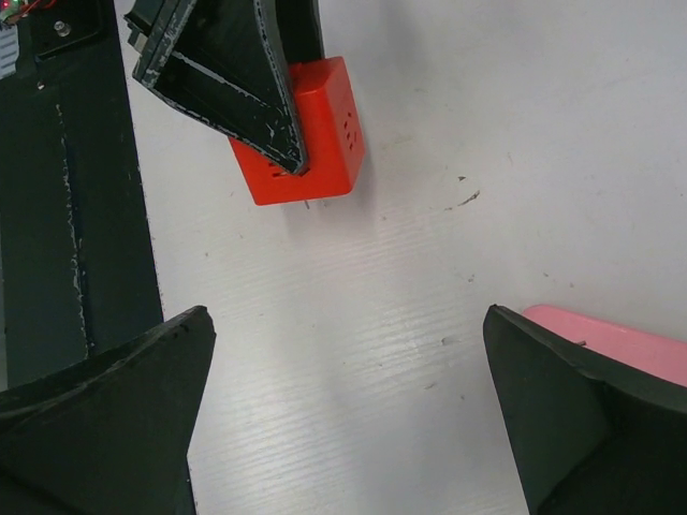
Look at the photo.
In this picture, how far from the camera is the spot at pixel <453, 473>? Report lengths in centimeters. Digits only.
27.4
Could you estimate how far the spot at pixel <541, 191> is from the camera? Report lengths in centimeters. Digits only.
30.8
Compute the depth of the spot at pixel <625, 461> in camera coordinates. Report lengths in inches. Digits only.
2.8
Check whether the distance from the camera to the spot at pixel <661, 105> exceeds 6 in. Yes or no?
yes
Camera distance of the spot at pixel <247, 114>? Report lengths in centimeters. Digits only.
22.3
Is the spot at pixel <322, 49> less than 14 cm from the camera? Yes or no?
no
